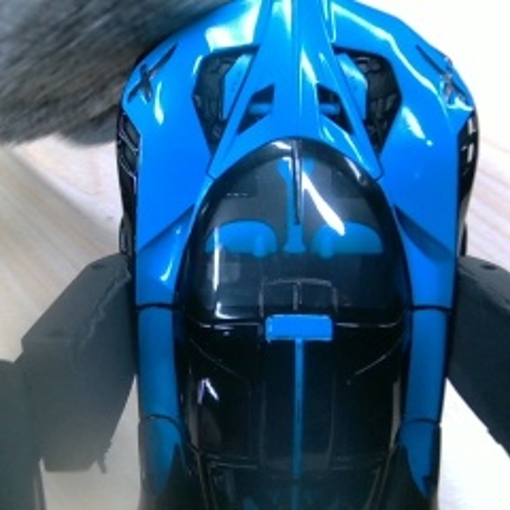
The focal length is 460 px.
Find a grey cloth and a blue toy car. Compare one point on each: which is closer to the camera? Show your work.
Grey cloth: pixel (32, 58), depth ≈ 9.6 cm
Blue toy car: pixel (298, 126), depth ≈ 7.4 cm
Comparison: 7.4 < 9.6
Closer to the camera: blue toy car
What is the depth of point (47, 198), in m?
0.202
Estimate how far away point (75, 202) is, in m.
0.199
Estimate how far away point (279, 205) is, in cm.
7.5
